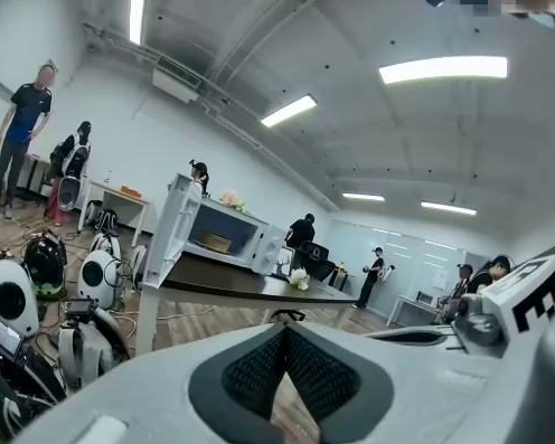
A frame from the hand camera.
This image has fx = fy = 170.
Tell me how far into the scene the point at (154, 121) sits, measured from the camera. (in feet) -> 9.2 ft
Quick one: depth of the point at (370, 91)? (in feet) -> 7.4 ft
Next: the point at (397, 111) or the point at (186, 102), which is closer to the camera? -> the point at (397, 111)
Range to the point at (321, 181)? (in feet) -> 16.3 ft
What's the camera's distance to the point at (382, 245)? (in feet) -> 14.1 ft
